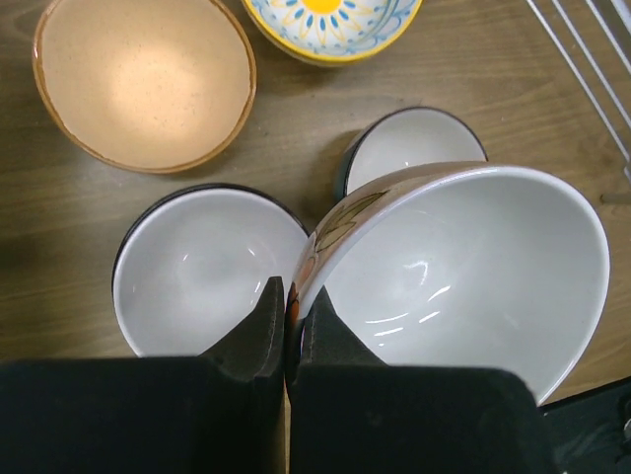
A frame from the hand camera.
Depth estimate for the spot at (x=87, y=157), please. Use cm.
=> about 26.5 cm
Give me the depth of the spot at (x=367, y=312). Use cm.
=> about 18.1 cm
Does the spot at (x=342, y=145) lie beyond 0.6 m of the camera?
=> nope
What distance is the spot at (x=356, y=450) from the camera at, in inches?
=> about 1.2 in
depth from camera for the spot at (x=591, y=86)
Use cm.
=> about 36.1 cm
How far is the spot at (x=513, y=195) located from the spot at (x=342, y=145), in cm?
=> about 18.9 cm
